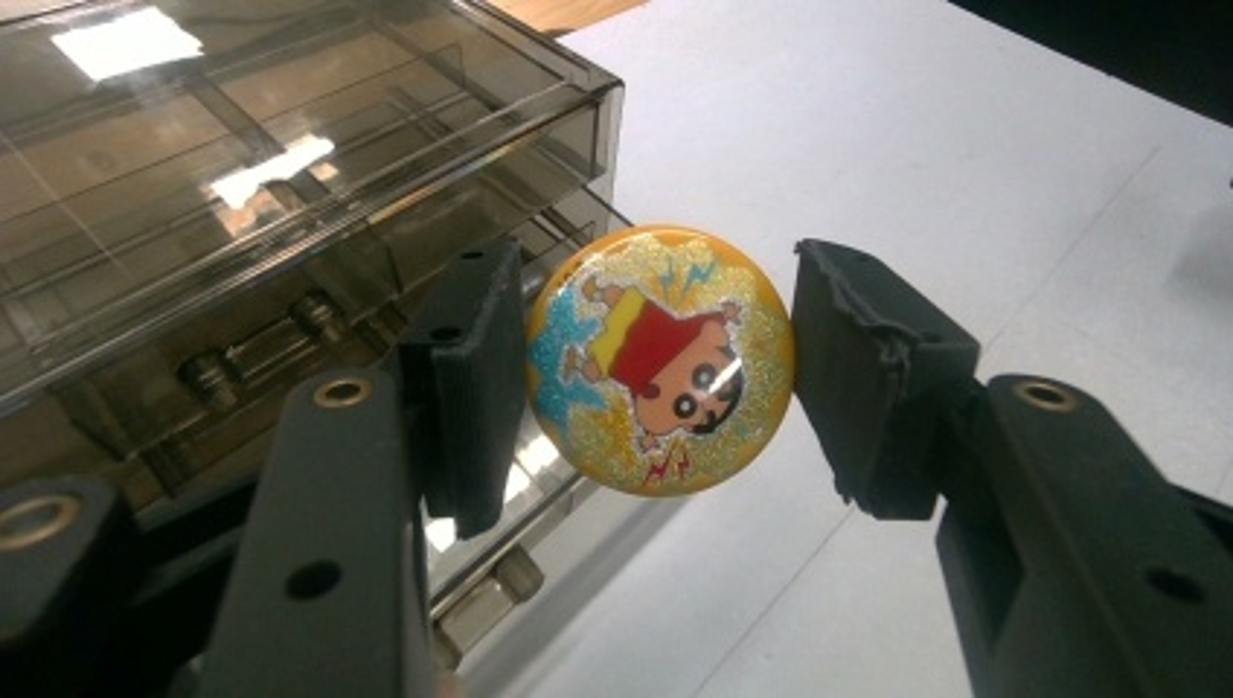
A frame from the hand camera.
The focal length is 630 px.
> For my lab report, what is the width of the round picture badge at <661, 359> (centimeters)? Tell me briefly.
4.1 centimetres wide.
